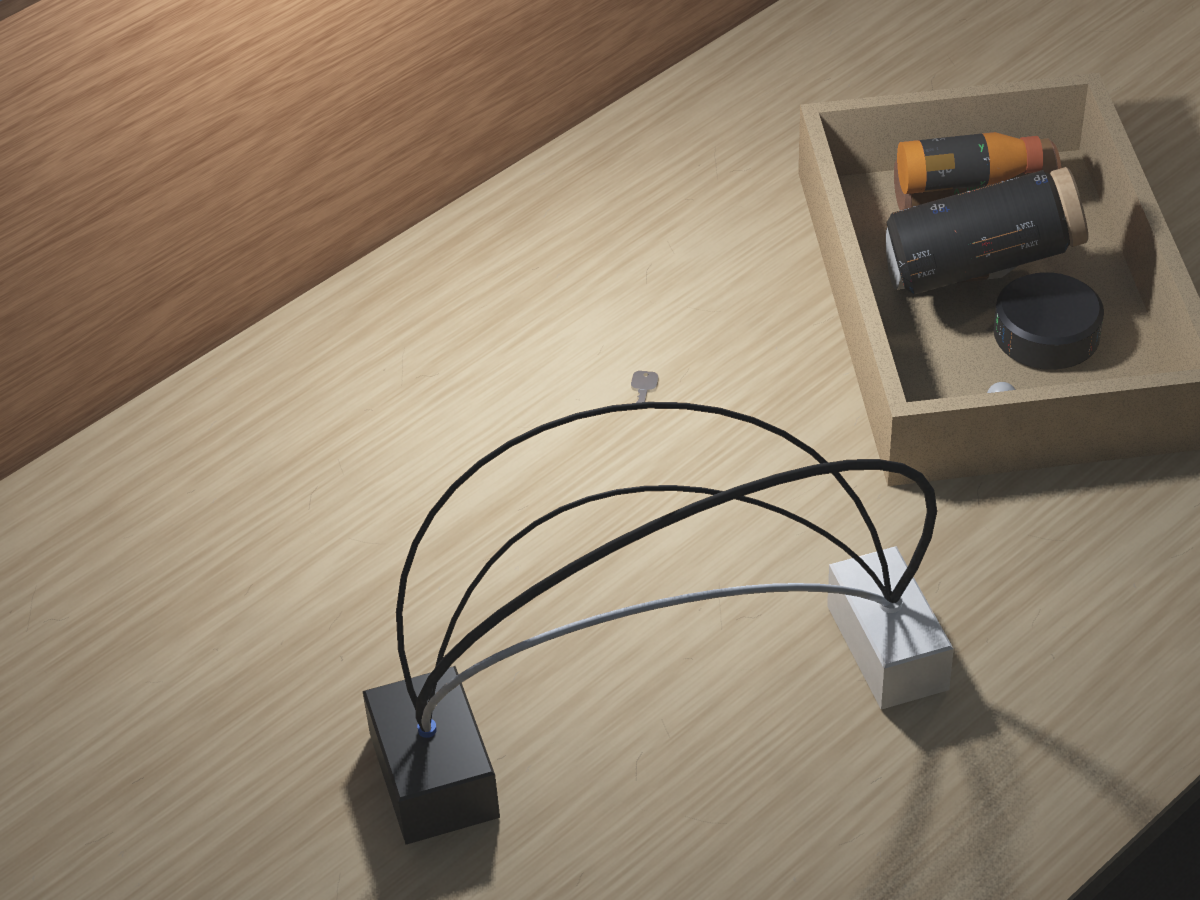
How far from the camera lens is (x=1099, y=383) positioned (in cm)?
179.7

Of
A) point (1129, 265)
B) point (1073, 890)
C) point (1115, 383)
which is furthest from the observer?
point (1129, 265)

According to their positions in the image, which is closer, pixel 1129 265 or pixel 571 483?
pixel 571 483

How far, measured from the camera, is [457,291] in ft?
6.589

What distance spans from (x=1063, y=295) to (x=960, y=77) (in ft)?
1.126

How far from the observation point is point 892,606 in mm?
1680

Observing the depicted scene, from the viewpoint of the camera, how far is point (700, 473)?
185.2cm

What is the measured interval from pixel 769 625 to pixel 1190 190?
2.001ft

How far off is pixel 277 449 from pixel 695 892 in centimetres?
52.6

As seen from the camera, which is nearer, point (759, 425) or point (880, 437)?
point (759, 425)

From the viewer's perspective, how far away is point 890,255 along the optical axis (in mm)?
1981

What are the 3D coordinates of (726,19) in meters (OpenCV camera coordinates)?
(0.118, -0.402, 2.245)

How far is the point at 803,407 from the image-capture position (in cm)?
189.7

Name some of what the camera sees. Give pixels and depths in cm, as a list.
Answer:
- can [1048, 320]: 190.1 cm
- bottle [965, 161]: 197.0 cm

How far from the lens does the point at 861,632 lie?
5.519 ft

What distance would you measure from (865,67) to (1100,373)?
17.32 inches

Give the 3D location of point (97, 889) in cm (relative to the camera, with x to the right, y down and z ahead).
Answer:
(-33.6, 29.4, 160.6)

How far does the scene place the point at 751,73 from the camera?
7.219ft
